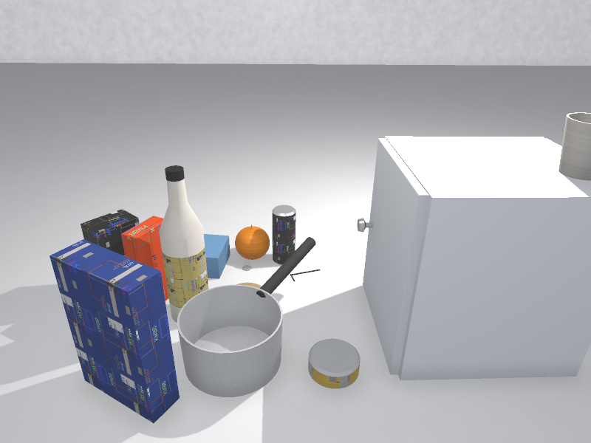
Give me the direct distance from the bottle at (182, 245) to the can at (283, 232). Use metres. Tell me briefly.
=> Looks like 0.280m.
Need the camera-distance difference: the can at (283, 232) minus the spot at (574, 138). Use metres. Tell me briefly.
=> Around 0.359m, I think.
Compared with the spot at (568, 245), is the bottle at (182, 245) closer to the camera? Answer yes or no.
=> No.
Which of these two is further from the camera: the pot at (235, 330), the spot at (540, 300)? Tell me briefly.
=> The pot at (235, 330) is farther.
If I'm looking through this camera, how far away is the spot at (233, 294) in metres? Tell me briefly.
=> 0.799m or so.
Tell me which of the spot at (274, 347) and the spot at (508, 232) sits nearer to the lens. Tell me briefly.
=> Closer: the spot at (508, 232)
